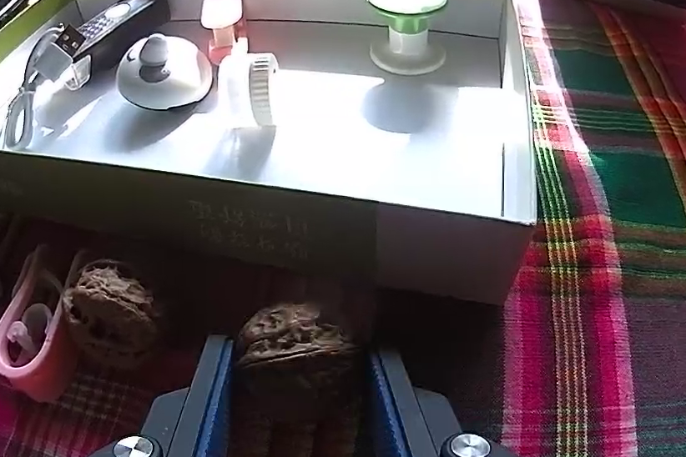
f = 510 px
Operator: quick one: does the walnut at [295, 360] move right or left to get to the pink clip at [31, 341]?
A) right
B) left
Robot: B
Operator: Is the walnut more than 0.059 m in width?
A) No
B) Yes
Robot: A
